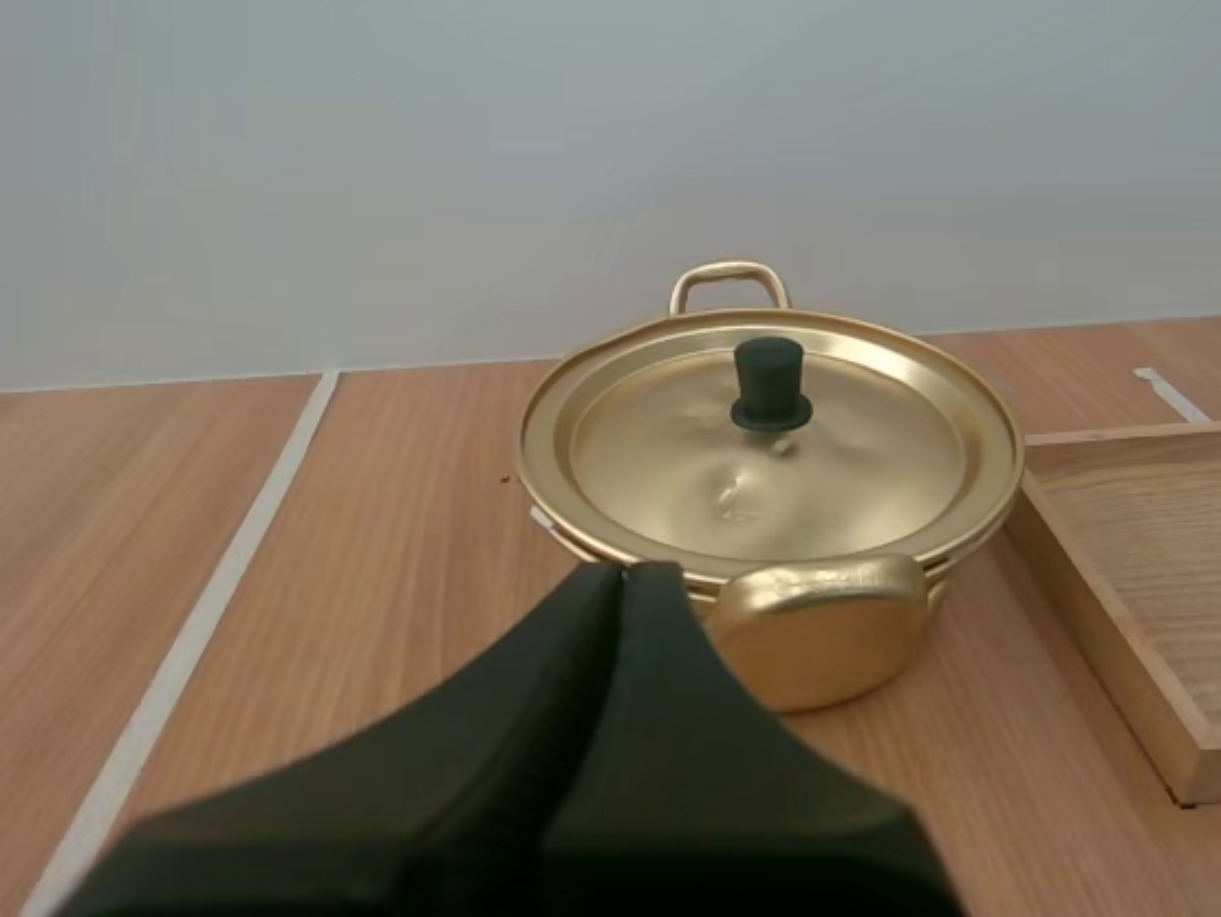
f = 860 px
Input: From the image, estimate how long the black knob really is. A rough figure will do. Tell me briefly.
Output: Probably 0.03m.
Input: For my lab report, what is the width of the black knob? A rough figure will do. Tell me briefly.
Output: Just about 0.02m.
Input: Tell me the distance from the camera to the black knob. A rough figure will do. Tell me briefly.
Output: Roughly 0.29m.
